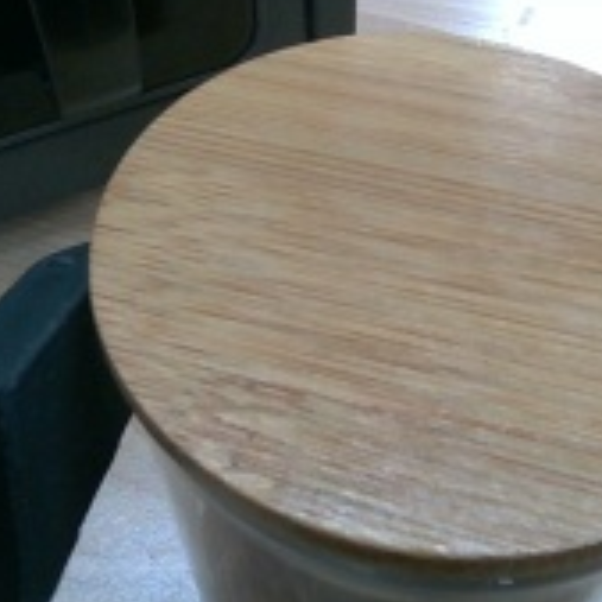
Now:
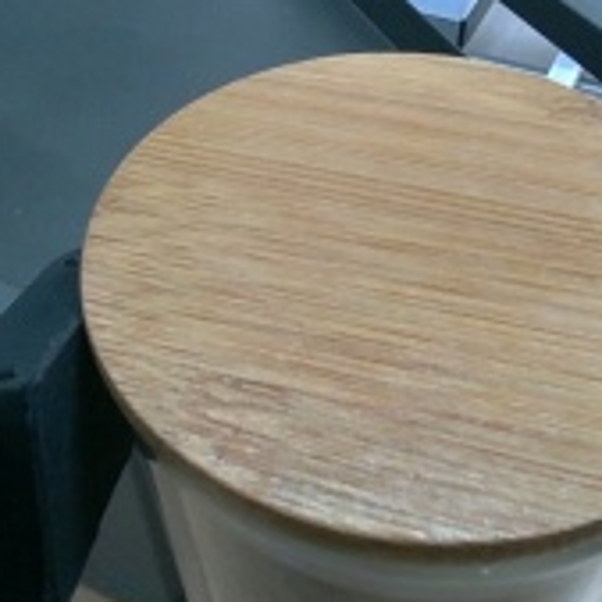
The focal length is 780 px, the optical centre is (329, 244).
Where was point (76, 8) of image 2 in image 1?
out of view
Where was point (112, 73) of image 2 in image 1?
out of view
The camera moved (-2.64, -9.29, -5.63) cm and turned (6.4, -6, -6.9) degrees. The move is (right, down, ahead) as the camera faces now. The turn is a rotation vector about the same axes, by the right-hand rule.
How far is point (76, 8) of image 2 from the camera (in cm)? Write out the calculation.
In image 1: out of view, so can't triangulate
Estimated depth ≈ 26.7 cm
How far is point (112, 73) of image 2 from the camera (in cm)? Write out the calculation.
In image 1: out of view, so can't triangulate
Estimated depth ≈ 23.5 cm
